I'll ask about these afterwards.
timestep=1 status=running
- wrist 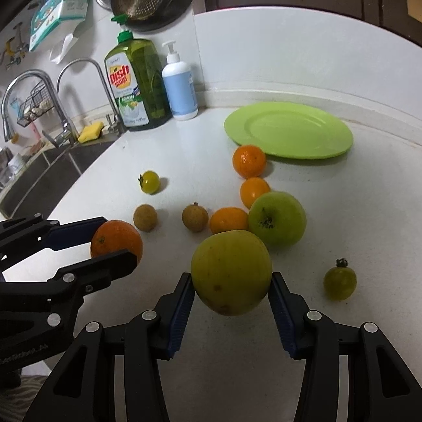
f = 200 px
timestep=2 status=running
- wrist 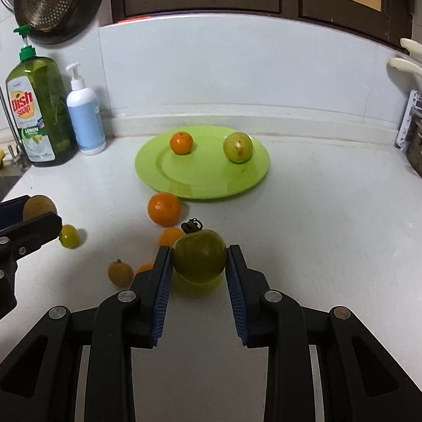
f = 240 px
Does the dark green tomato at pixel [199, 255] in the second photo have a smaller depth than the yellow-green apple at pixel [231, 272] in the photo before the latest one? No
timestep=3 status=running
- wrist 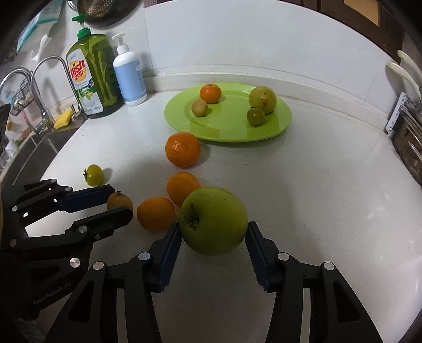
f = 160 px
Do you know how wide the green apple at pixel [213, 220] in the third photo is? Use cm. 4.8
